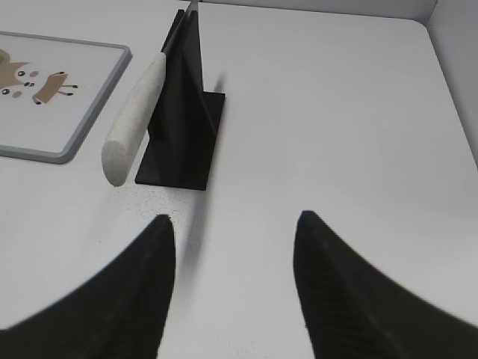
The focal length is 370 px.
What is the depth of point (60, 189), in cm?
39.9
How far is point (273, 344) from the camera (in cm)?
30.8
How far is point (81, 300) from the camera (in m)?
0.073
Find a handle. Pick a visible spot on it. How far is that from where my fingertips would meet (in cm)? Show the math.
Where the fingertips would meet: pixel (236, 242), depth ≈ 12.1 cm
Handle: pixel (128, 130), depth ≈ 25.3 cm
Forward = object depth - fingertip depth = 25.3 - 12.1 = 13.2 cm
Right of the fingertips ≈ -7.5 cm
Down from the fingertips ≈ -5.0 cm
Total distance = √(forward² + right² + down²) = √(13.2² + (-7.5)² + (-5.0)²) = 16.0 cm
